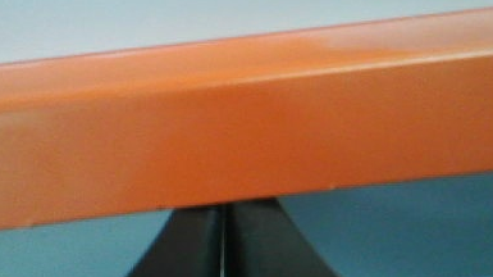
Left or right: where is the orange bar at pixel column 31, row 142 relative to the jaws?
left
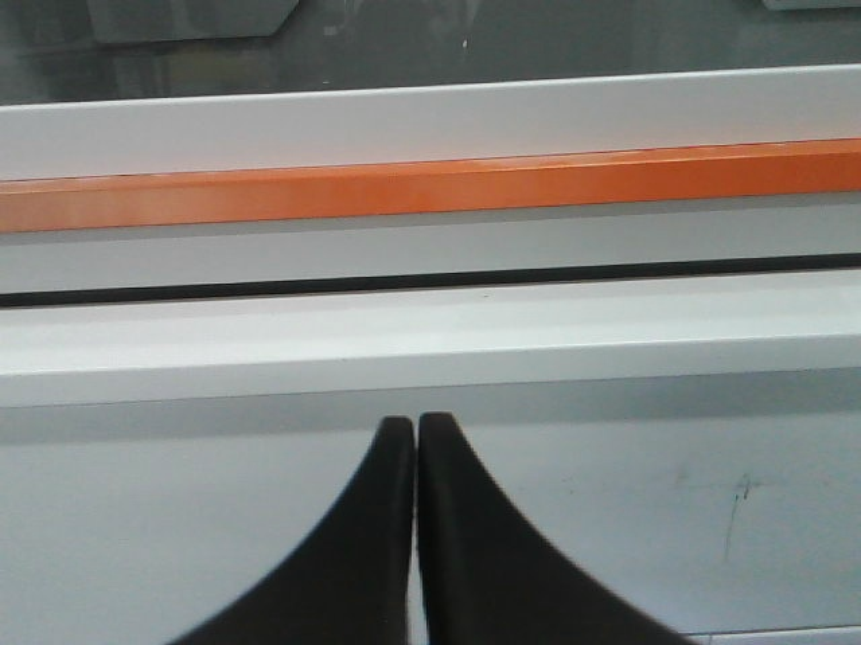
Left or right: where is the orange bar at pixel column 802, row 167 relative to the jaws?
right
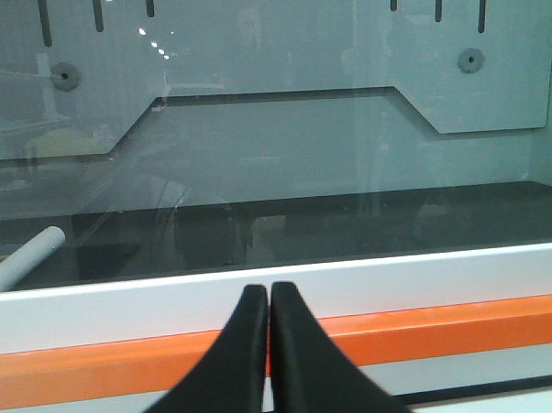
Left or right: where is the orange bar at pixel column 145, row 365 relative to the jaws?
left
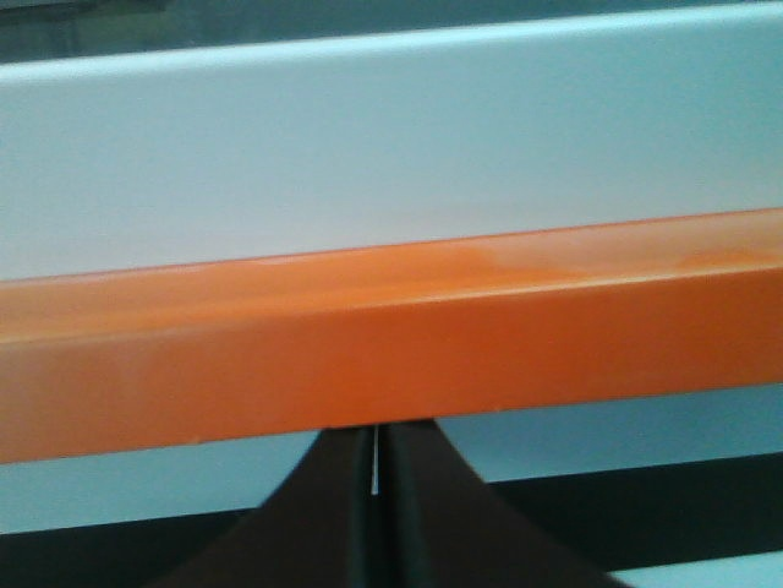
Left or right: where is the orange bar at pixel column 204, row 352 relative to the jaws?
left
